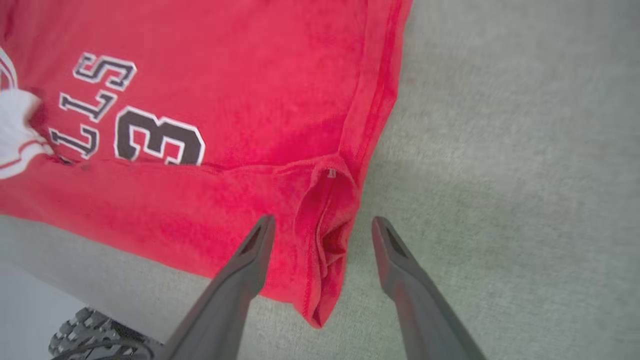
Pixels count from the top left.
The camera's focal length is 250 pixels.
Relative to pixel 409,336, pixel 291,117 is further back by 99 millimeters.
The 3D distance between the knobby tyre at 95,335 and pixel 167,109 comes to 501 millimeters.
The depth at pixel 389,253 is 87 millimeters.
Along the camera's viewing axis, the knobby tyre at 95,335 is 431 millimeters out.
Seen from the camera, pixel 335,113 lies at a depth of 160 millimeters.
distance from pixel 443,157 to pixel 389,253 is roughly 94 millimeters
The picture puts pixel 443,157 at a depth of 151 millimeters.
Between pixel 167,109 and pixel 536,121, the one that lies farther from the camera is pixel 167,109.
